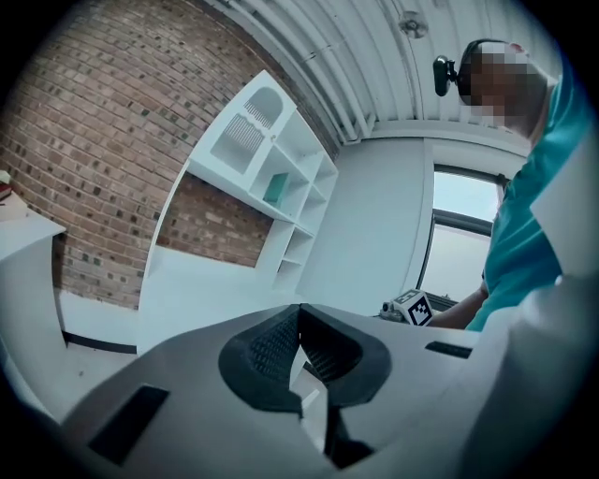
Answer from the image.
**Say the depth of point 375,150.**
Estimated at 1446 mm.

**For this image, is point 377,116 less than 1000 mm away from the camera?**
no

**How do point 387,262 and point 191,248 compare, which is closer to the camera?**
Point 191,248, I think.

